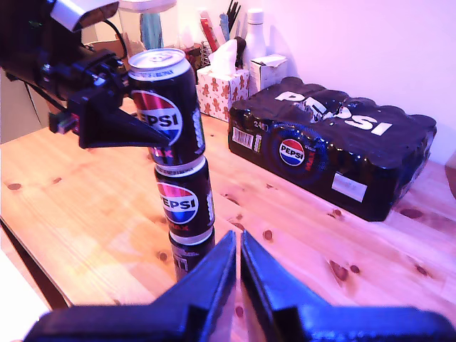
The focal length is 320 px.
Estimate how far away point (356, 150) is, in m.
0.58
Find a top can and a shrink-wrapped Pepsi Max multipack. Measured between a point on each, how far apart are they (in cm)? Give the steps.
Top can: at (157, 64), depth ~ 29.6 cm
Shrink-wrapped Pepsi Max multipack: at (353, 151), depth ~ 57.7 cm
Gap across the image ~ 29.1 cm
Depth gap = 57.7 - 29.6 = 28.1 cm
Straight-line distance = sqrt(gap across the image**2 + depth gap**2) = sqrt(29.1**2 + 28.1**2) = 40.5 cm
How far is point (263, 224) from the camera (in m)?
0.60
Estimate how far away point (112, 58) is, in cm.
35.5
